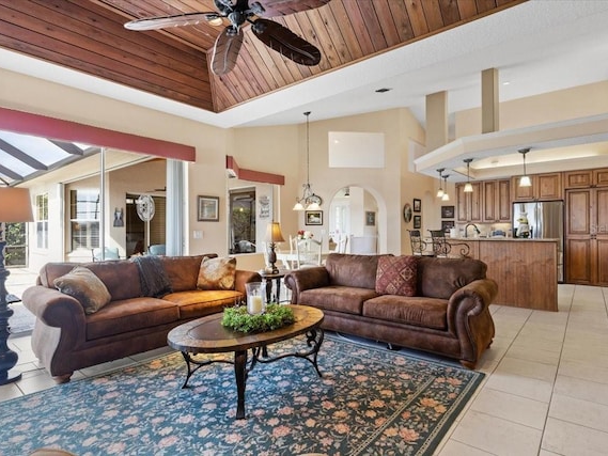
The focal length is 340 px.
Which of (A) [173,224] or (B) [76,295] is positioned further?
(A) [173,224]

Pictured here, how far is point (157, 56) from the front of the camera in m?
4.20

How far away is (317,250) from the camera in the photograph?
833 cm

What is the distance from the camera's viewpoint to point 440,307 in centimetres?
319

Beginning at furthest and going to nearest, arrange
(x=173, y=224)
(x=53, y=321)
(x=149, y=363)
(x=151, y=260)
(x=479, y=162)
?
(x=479, y=162) > (x=173, y=224) > (x=151, y=260) > (x=149, y=363) > (x=53, y=321)

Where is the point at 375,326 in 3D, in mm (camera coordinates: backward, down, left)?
(-3512, 1000, -729)

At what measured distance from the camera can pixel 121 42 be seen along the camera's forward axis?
3.84 metres

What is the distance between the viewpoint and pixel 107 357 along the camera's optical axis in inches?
116

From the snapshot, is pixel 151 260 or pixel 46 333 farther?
pixel 151 260

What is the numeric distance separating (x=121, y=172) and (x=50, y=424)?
157 inches

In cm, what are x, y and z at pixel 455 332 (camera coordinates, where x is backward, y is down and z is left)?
(-303, 92, -133)

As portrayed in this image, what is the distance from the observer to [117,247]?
5.44 meters

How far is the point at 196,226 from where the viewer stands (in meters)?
5.55

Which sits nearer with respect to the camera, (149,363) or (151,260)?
(149,363)

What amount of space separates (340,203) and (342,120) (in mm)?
4706

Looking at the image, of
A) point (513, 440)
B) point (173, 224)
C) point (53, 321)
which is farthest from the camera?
point (173, 224)

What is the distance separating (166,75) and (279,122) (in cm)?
403

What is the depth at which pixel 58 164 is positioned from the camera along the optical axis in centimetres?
494

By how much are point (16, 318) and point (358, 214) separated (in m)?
8.96

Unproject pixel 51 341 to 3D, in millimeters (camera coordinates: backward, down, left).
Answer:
(-2784, 920, 2048)

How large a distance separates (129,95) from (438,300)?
14.4 feet

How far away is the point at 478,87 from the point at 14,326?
8089mm

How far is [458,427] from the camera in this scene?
2.14 m
